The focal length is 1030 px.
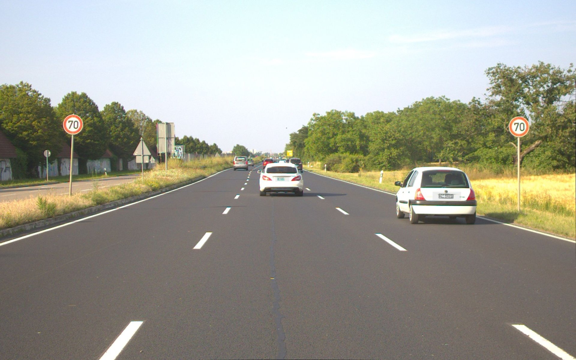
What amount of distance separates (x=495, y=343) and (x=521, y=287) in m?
4.03

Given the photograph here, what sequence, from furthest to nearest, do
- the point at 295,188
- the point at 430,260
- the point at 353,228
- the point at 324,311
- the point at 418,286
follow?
the point at 295,188, the point at 353,228, the point at 430,260, the point at 418,286, the point at 324,311

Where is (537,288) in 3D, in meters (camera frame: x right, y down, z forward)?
(3.07, 1.36, 12.56)

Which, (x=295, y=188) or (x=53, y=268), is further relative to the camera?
(x=295, y=188)

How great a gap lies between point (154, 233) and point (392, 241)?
16.8 ft

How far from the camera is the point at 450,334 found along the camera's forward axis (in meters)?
9.13

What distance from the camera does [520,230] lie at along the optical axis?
75.6 feet

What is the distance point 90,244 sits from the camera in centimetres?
1854

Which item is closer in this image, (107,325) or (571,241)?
(107,325)

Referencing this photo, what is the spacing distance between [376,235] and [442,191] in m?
3.73

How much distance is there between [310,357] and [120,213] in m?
21.7

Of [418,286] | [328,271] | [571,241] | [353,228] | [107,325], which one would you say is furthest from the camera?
[353,228]

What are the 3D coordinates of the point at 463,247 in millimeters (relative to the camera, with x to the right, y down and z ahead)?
(3217, 1276, 18581)

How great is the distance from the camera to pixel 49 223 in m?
23.5

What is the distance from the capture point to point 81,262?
15356 mm

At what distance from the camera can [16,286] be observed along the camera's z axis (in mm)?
12343

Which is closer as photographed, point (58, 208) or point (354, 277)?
point (354, 277)

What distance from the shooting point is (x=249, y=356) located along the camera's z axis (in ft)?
26.3

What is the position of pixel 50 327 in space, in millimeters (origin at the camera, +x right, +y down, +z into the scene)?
(-2159, 1373, 9418)

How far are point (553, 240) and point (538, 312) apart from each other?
9956mm

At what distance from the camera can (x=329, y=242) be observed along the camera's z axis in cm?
1926

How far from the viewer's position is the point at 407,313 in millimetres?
10452

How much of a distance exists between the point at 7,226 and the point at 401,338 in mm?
13313
